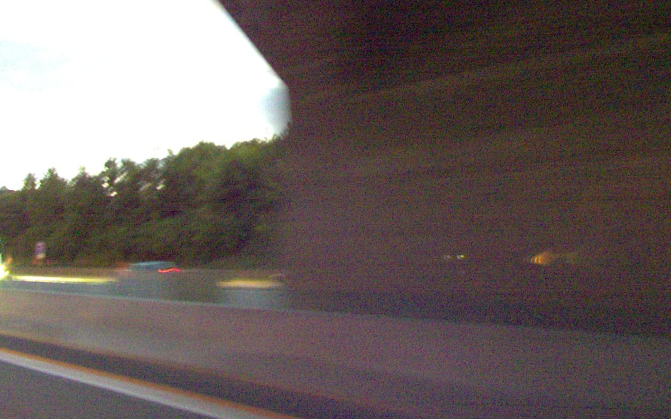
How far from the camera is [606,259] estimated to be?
703cm

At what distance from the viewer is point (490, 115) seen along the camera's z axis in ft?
26.1

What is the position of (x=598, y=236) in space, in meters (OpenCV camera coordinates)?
(3.10, 0.33, 7.14)

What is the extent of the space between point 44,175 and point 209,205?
31.0m

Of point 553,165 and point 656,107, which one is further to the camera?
point 553,165

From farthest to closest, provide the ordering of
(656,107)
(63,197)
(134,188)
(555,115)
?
(63,197) > (134,188) > (555,115) > (656,107)

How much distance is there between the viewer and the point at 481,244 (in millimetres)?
7952

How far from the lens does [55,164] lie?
72008mm

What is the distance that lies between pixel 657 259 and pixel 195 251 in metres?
46.8

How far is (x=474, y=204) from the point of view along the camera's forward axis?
8099 mm

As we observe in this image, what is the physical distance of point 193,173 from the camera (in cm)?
5922

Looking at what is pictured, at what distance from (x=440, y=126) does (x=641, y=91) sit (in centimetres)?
240

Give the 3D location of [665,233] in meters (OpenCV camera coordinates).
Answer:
(3.65, 0.28, 6.78)

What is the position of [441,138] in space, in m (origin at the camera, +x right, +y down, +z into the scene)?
(1.48, -0.97, 8.37)

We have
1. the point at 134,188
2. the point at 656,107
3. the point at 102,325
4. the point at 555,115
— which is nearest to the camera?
the point at 656,107

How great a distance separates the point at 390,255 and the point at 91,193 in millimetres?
62356

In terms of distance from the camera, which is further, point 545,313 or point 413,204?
point 413,204

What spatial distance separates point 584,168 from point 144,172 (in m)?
57.4

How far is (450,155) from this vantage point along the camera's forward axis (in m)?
8.34

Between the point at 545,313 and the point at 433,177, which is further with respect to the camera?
the point at 433,177

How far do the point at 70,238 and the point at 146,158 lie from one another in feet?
44.6

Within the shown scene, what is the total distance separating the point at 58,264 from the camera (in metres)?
63.2

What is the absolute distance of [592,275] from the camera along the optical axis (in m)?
7.10
